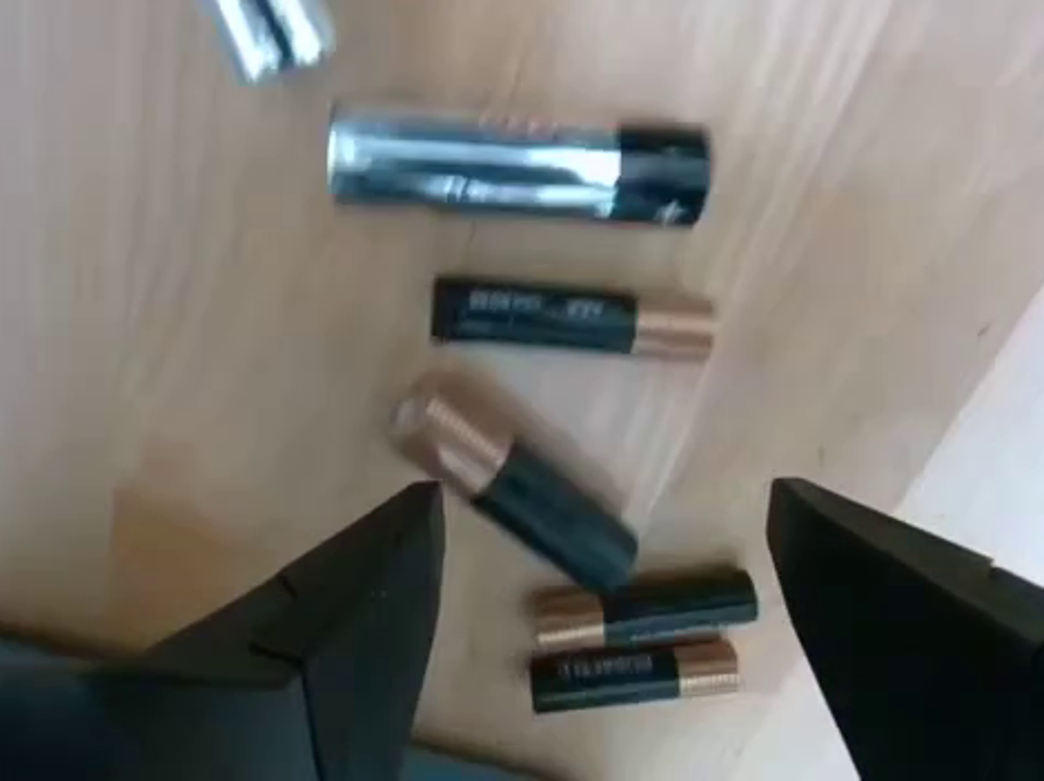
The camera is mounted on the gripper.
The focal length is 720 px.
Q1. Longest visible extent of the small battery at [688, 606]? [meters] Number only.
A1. 0.043

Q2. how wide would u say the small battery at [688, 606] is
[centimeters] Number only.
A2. 1.2

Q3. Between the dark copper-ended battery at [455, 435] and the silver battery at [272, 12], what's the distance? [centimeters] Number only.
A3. 6.2

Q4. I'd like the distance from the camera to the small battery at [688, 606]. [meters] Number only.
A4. 0.138

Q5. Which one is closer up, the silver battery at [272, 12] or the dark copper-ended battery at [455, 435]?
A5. silver battery

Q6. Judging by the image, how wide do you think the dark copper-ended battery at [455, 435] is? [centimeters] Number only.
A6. 1.4

